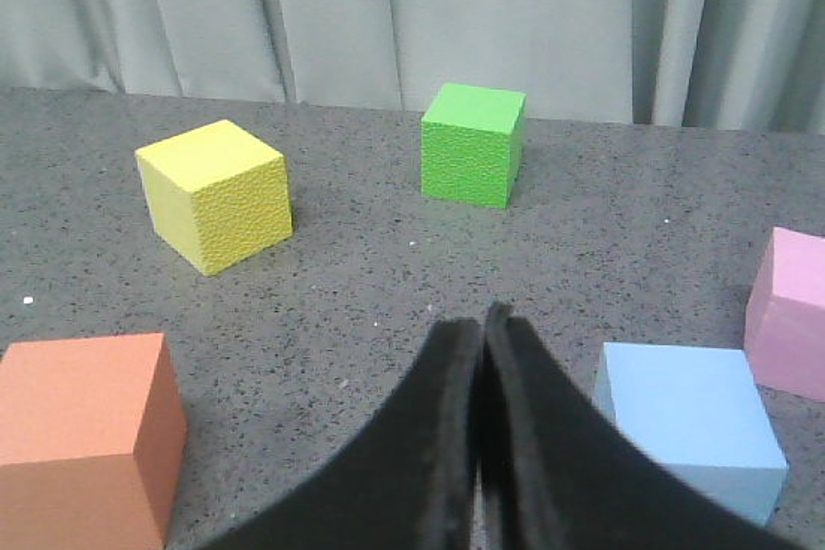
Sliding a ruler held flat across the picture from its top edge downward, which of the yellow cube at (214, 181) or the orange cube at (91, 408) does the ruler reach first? the yellow cube
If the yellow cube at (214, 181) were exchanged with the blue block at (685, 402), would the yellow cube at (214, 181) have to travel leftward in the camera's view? no
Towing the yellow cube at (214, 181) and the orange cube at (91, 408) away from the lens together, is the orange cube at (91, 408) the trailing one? yes
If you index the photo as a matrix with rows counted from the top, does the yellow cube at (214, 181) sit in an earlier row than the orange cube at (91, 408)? yes
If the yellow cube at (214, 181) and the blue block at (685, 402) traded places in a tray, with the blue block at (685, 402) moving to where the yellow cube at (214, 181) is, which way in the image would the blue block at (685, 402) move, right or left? left
